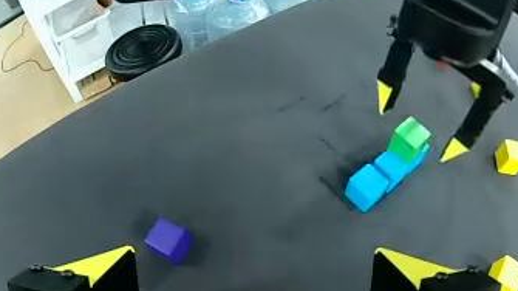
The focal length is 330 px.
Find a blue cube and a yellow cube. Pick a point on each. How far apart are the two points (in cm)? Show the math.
Blue cube: at (367, 188), depth: about 29.6 cm
Yellow cube: at (511, 157), depth: about 29.5 cm
Gap in the image plane: about 19.6 cm
Depth gap = 29.6 - 29.5 = 0.1 cm
Straight-line distance = sqrt(gap in the image plane^2 + depth gap^2) = sqrt(19.6^2 + 0.1^2) = 19.6 cm
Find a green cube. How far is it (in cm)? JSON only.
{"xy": [412, 135], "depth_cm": 29.2}
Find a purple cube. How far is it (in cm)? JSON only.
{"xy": [167, 239], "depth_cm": 27.9}
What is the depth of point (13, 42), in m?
2.04
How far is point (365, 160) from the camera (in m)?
0.35
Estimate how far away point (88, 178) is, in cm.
35.7
